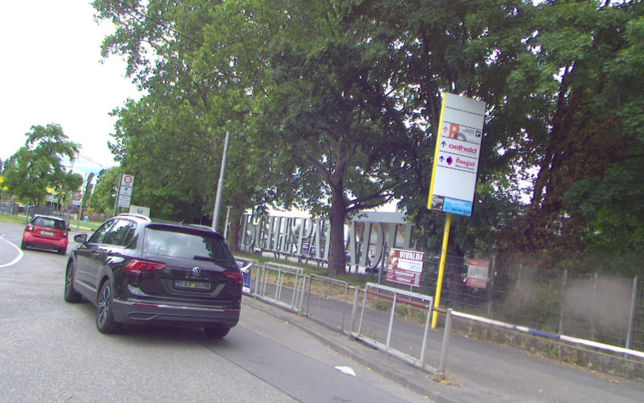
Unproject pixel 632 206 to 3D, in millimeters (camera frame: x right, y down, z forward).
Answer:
(6519, 109, 10073)

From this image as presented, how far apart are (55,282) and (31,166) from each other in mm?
63500

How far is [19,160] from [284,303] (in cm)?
6173

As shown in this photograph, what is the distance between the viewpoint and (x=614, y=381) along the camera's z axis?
7539 millimetres

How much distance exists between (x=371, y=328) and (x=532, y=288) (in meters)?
3.38

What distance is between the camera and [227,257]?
6536 mm

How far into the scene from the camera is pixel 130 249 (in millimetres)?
6221

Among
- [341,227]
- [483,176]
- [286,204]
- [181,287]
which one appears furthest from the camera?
[286,204]

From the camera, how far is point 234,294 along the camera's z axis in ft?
21.4

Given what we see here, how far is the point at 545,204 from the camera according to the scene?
39.5 feet

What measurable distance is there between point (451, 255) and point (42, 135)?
2513 inches

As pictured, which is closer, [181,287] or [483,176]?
[181,287]

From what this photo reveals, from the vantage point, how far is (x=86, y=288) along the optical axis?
7.29m

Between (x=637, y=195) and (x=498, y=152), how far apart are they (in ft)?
20.6

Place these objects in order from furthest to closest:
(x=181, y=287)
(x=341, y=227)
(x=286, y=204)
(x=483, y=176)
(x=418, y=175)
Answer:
(x=286, y=204) > (x=341, y=227) > (x=418, y=175) > (x=483, y=176) > (x=181, y=287)

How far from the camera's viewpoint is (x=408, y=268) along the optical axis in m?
12.3

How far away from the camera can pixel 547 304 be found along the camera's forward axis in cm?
937

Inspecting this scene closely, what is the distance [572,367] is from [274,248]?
21241 mm

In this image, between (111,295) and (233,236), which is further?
(233,236)

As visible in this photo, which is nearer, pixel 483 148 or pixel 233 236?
pixel 483 148

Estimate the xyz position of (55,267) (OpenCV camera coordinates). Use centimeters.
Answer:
(-777, 187, 1410)

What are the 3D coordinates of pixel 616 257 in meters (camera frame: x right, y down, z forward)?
(8.85, 1.64, 14.29)

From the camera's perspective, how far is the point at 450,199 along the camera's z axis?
10703 mm
